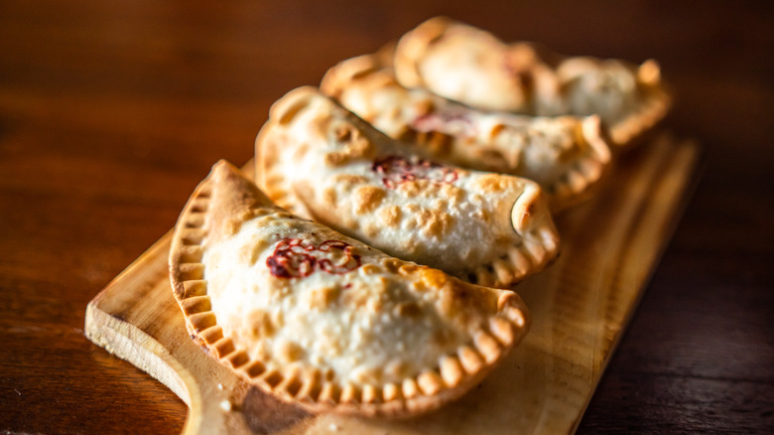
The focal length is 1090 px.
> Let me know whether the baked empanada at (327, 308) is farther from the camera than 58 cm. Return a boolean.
False
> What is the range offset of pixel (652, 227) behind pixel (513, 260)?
6.6 cm.
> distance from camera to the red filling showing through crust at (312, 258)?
39.5 cm.
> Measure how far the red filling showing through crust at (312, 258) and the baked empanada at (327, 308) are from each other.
2.5 cm.
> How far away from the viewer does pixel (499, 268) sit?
42.0 cm.
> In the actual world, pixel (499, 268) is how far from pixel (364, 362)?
7.7 cm.
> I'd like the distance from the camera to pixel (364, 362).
36.9 cm.
